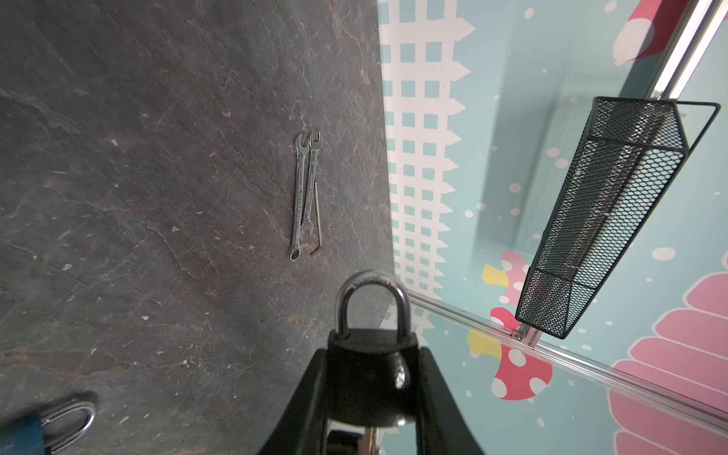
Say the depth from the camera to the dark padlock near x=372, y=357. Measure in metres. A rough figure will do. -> 0.08 metres
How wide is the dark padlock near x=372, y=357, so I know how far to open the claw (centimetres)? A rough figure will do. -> 3 centimetres
